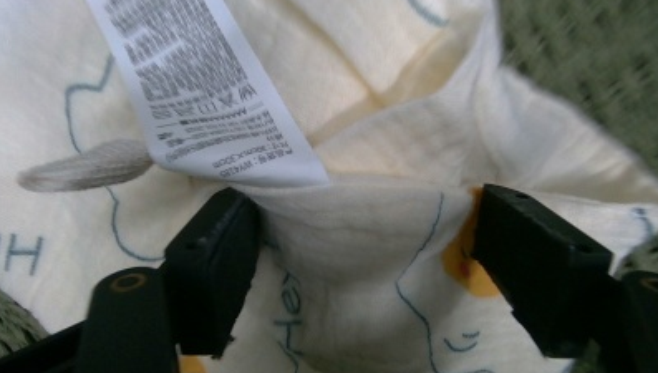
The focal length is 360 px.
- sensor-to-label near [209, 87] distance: 3.5 inches
